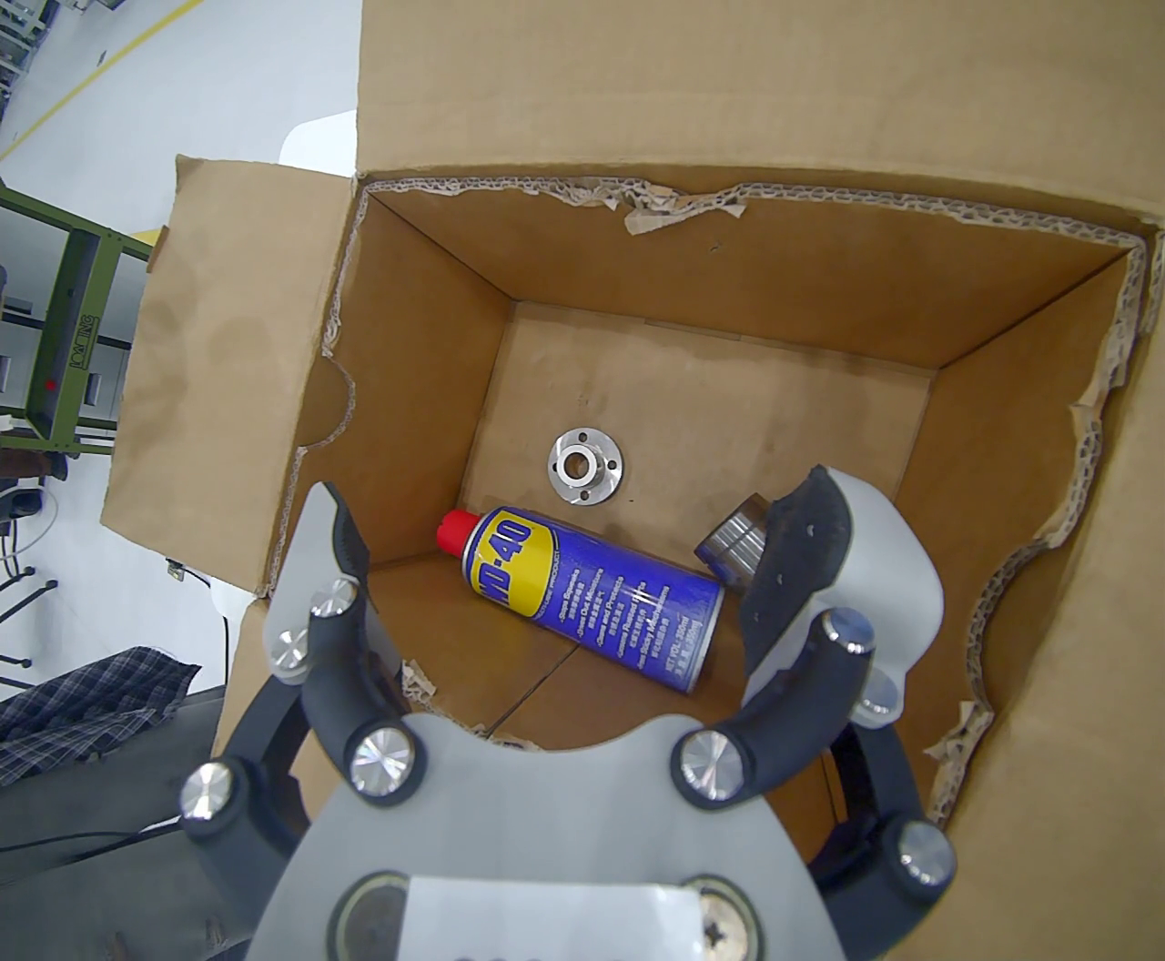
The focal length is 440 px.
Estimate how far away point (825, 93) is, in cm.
11.7
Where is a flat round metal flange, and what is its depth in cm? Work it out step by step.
Position in the image: (584, 468)
Edge pixels: (585, 427), (585, 506)
Span in the image = 506 - 427 = 79 px
Actual span ~ 5.9 cm
Distance = focal length * actual span / span in the image = 440 * 5.9 / 79 = 32.9 cm
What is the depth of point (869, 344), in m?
0.230
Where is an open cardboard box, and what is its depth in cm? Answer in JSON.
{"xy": [710, 290], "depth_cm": 22.3}
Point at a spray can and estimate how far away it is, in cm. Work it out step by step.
Position in the image: (589, 602)
Edge pixels: (463, 547), (710, 641)
Span in the image = sqrt((710 - 463)**2 + (641 - 547)**2) = 264 px
Actual span ~ 16.2 cm
Distance = focal length * actual span / span in the image = 440 * 16.2 / 264 = 27.0 cm
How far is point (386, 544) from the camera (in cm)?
30.7
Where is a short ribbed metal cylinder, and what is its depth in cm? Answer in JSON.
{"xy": [734, 541], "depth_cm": 24.1}
